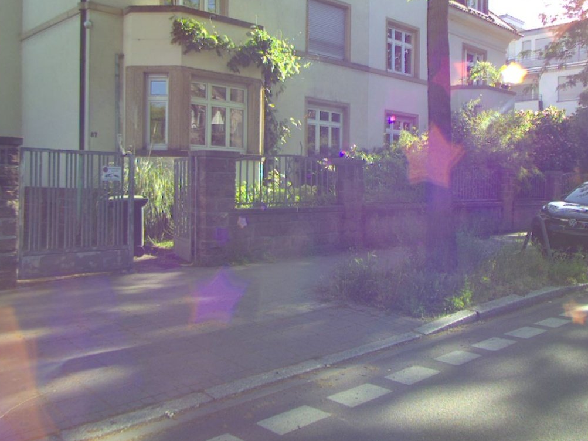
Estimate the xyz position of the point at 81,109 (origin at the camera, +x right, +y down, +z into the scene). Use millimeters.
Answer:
(-4805, -2407, 12930)

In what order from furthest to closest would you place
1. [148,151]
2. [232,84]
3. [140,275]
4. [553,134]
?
[553,134], [232,84], [148,151], [140,275]

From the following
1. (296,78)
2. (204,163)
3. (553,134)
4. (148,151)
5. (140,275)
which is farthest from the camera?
(553,134)

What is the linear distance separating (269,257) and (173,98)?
510 centimetres

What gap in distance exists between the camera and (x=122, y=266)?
8.44 metres

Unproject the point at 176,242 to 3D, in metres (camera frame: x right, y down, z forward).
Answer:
(-2.10, 0.37, 10.30)

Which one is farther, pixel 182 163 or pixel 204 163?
pixel 182 163

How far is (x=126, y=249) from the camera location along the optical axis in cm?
849

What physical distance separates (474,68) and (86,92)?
636 inches

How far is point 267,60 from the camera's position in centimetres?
1440

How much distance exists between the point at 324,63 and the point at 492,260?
11069 mm

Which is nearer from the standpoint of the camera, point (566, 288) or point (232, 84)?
point (566, 288)

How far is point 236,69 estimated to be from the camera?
14.1 meters

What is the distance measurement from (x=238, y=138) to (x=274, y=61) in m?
2.52

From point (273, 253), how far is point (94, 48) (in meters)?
6.62

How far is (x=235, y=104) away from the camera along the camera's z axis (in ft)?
47.4

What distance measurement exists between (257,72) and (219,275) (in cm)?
765

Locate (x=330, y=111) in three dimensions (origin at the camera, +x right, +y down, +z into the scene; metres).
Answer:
(1.16, -3.39, 18.70)

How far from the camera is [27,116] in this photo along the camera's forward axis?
15596mm

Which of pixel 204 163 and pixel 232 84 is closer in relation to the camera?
pixel 204 163

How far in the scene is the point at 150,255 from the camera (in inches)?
405

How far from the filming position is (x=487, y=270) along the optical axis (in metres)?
8.26

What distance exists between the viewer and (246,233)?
385 inches
